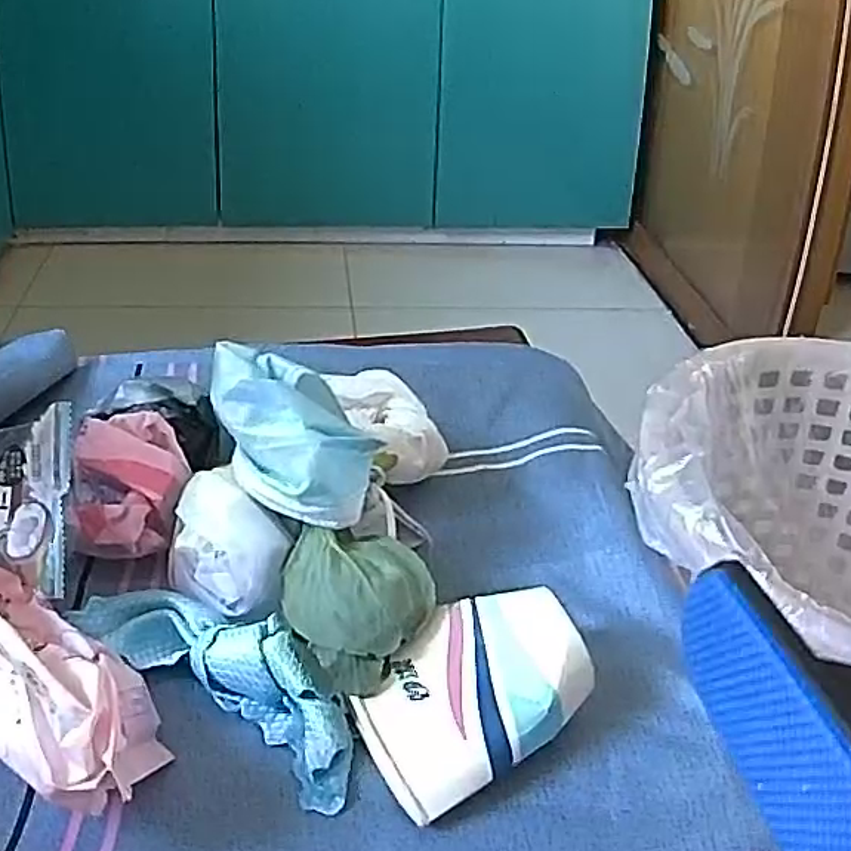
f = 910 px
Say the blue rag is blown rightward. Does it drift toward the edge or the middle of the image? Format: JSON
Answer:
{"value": "the middle"}
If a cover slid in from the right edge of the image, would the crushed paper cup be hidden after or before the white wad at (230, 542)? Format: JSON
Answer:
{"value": "before"}
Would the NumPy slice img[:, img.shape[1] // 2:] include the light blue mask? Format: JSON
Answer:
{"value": "no"}
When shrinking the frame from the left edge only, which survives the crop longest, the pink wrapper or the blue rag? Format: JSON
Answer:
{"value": "the blue rag"}
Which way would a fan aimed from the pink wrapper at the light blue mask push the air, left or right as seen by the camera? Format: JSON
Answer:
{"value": "right"}
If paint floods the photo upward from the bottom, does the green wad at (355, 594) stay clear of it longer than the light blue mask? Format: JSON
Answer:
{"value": "no"}
